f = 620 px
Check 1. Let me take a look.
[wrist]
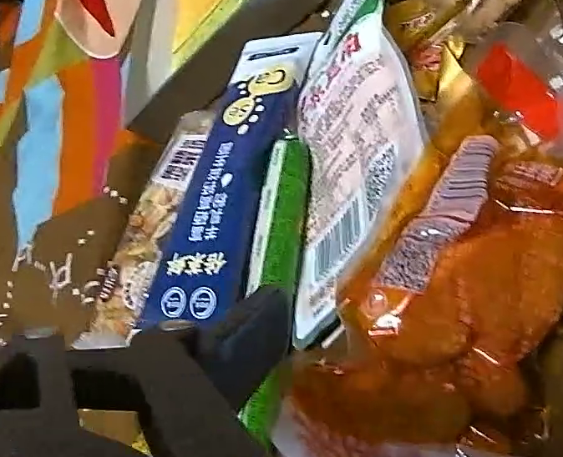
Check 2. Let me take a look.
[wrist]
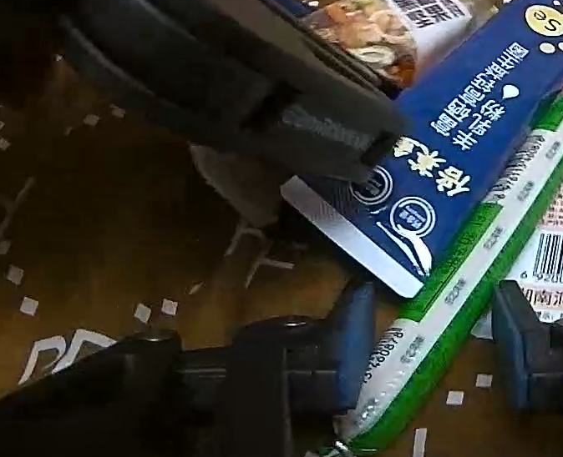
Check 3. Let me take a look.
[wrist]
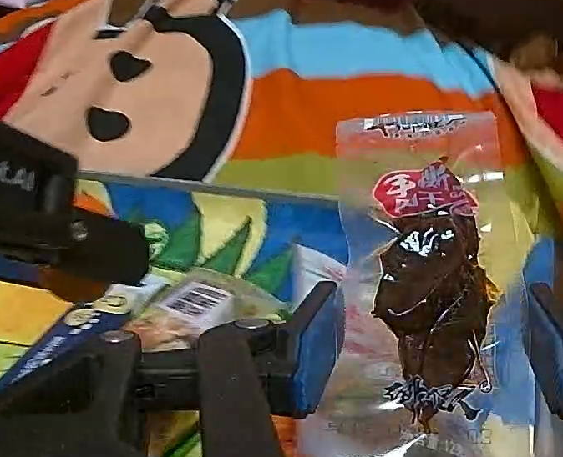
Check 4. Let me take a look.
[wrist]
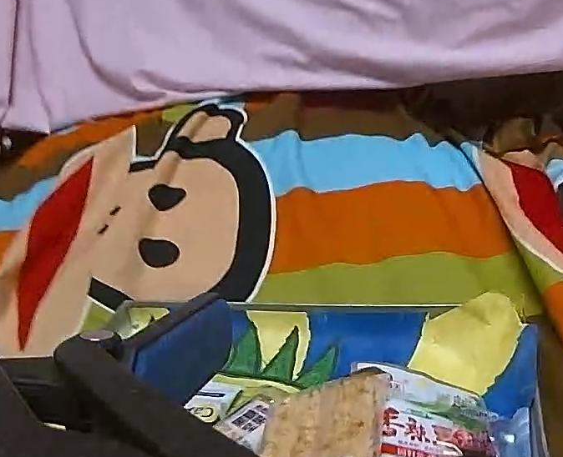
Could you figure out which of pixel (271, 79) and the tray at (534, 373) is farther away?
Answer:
That would be pixel (271, 79).
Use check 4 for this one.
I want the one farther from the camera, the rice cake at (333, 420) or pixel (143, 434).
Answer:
The rice cake at (333, 420) is more distant.
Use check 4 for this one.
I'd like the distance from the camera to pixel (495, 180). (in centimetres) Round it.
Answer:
Roughly 58 centimeters from the viewpoint.
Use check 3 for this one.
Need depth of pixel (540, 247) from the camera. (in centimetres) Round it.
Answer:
I'd say 32 centimeters.
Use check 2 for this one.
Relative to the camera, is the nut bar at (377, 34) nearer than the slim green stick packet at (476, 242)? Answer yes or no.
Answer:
no
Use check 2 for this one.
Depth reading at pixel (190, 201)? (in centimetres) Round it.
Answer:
Maybe 17 centimeters.
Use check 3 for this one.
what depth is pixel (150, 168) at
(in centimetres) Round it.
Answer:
The camera is 48 centimeters from pixel (150, 168).
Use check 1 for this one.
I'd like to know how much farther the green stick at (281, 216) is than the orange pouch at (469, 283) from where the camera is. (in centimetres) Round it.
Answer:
It's 11 centimeters deeper.
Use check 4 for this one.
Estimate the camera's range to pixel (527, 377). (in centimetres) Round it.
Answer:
I'd say 38 centimeters.
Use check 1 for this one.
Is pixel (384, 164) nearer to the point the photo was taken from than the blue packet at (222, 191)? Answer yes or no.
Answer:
yes
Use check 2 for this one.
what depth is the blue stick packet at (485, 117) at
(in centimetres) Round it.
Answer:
Somewhere near 17 centimeters.
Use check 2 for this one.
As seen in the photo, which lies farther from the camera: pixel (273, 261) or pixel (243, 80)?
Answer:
Pixel (273, 261) is further.
